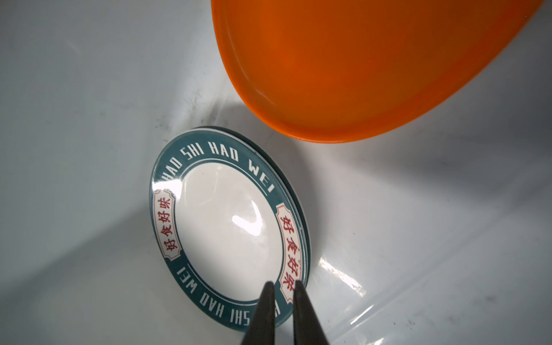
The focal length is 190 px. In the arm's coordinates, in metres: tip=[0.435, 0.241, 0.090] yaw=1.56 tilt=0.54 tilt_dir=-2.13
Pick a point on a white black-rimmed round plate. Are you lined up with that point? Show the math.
White black-rimmed round plate: at (228, 219)
Going straight down, the gripper lands at: (310, 242)
Error right in the picture ≈ -0.088 m
Error up in the picture ≈ -0.005 m (measured parallel to the ground, though from here the point appears above the landing spot)
Picture right, in the arm's axes = (cos(yaw), sin(yaw)) = (cos(1.56), sin(1.56)) = (0.011, 1.000)
Picture up, in the arm's axes = (-sin(yaw), cos(yaw)) = (-1.000, 0.011)
Move = error right · picture right + error up · picture up = -0.088 · (0.011, 1.000) + (-0.005) · (-1.000, 0.011) = (0.004, -0.088) m
Target = tip + move = (0.435, 0.241) + (0.004, -0.088) = (0.439, 0.153) m
Length of the move = √(0.004² + (-0.088)²) = 0.088 m
Lined up (within 0.02 m)? 0.088 ≥ 0.02, so no
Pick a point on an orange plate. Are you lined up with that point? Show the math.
Orange plate: at (338, 70)
Going straight down, the gripper lands at: (310, 242)
Error right in the picture ≈ 0.016 m
Error up in the picture ≈ 0.100 m
Picture right, in the arm's axes = (cos(yaw), sin(yaw)) = (cos(1.56), sin(1.56)) = (0.011, 1.000)
Picture up, in the arm's axes = (-sin(yaw), cos(yaw)) = (-1.000, 0.011)
Move = error right · picture right + error up · picture up = 0.016 · (0.011, 1.000) + 0.100 · (-1.000, 0.011) = (-0.100, 0.017) m
Target = tip + move = (0.435, 0.241) + (-0.100, 0.017) = (0.335, 0.258) m
Length of the move = √((-0.100)² + 0.017²) = 0.101 m
Lined up (within 0.02 m)? 0.101 ≥ 0.02, so no
